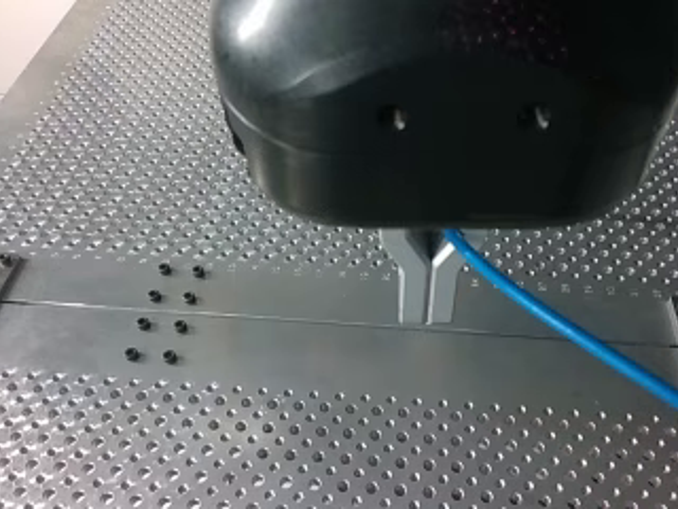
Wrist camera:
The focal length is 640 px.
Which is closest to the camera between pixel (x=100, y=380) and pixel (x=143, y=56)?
Should be pixel (x=100, y=380).
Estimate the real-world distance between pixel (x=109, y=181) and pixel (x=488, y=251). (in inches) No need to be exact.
My estimate is 15 inches.
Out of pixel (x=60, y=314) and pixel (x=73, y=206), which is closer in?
Pixel (x=60, y=314), by the look of it.
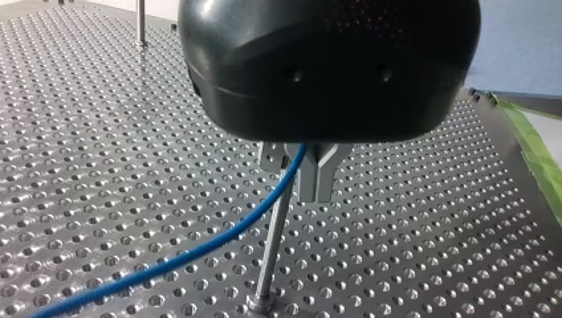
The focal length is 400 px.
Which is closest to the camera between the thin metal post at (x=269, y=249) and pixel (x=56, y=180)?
Should be the thin metal post at (x=269, y=249).
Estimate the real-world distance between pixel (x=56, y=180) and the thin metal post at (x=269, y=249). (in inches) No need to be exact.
My estimate is 8 inches.
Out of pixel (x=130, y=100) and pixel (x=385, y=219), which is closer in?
Pixel (x=385, y=219), by the look of it.
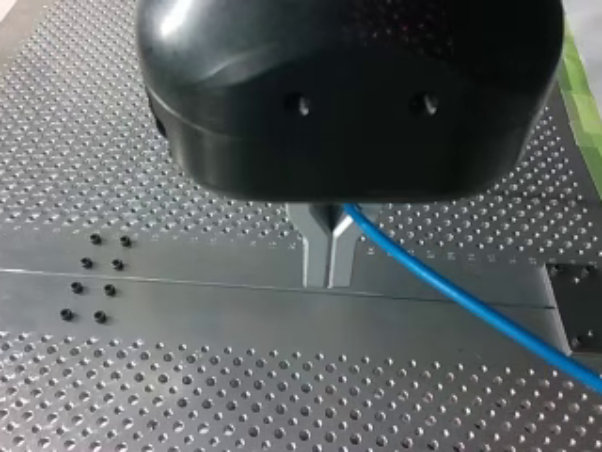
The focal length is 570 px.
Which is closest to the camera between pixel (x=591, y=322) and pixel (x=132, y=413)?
Should be pixel (x=132, y=413).
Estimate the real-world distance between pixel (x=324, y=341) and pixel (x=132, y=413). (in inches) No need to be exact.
My estimate is 7 inches.
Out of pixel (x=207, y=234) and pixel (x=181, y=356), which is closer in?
Pixel (x=181, y=356), by the look of it.
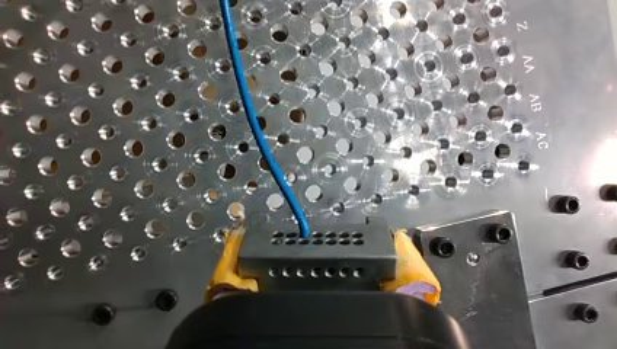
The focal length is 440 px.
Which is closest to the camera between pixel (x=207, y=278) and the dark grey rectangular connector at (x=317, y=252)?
Should be the dark grey rectangular connector at (x=317, y=252).
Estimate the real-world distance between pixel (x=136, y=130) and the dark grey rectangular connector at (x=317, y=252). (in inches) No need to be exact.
My estimate is 5 inches.
